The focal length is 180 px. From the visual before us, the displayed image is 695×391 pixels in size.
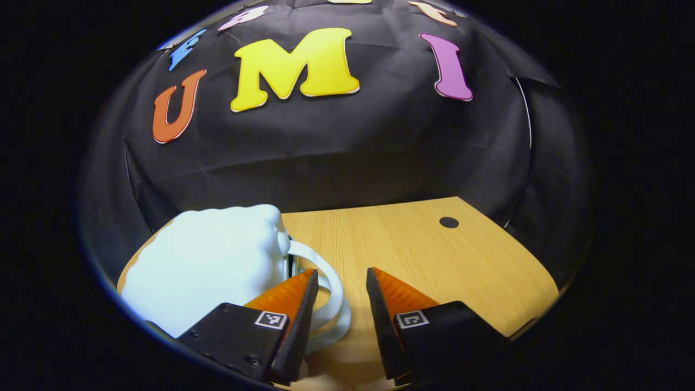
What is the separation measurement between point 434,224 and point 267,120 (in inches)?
19.28

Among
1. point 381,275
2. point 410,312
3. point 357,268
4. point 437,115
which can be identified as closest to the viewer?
point 410,312

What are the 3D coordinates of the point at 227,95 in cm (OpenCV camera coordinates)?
(-30.9, -29.8, 28.6)

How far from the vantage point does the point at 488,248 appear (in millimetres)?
256

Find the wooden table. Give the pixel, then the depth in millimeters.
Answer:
(434, 260), 263 millimeters

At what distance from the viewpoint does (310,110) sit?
0.342 metres

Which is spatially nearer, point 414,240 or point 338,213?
point 414,240

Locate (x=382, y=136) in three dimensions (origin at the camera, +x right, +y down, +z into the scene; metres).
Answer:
(0.087, -0.167, 0.387)

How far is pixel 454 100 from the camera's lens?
0.336 m

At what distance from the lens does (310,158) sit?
1.308ft

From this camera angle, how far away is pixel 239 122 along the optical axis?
330 millimetres

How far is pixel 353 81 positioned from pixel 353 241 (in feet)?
1.333

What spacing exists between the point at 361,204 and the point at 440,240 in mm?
241

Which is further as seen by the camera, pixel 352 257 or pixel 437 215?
pixel 437 215

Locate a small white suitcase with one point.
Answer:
[212,266]

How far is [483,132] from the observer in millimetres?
376

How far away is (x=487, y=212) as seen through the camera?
0.489 m

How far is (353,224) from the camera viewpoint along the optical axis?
405 millimetres

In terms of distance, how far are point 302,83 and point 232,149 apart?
256mm
